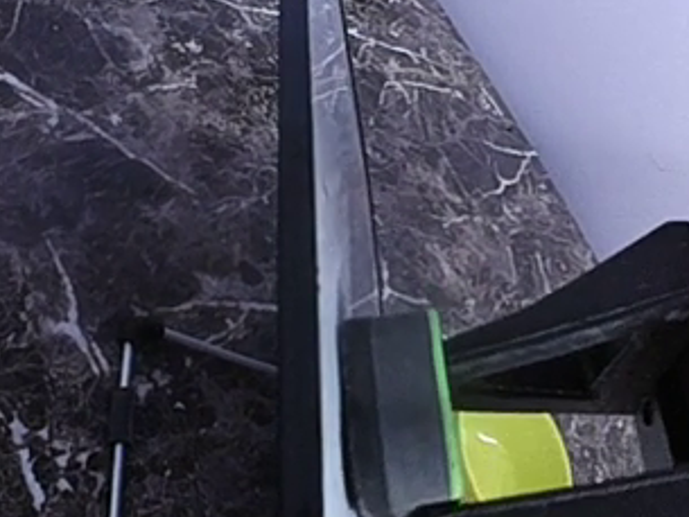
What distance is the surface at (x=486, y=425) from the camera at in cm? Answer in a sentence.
It's 48.9 cm away.
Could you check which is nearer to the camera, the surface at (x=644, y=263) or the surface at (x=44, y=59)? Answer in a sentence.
The surface at (x=644, y=263) sits closer.
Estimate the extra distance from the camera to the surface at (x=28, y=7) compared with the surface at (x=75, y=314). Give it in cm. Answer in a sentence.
I'd say 6.9 cm.
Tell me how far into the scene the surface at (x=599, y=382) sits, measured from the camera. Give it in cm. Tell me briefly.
Approximately 19.5 cm.
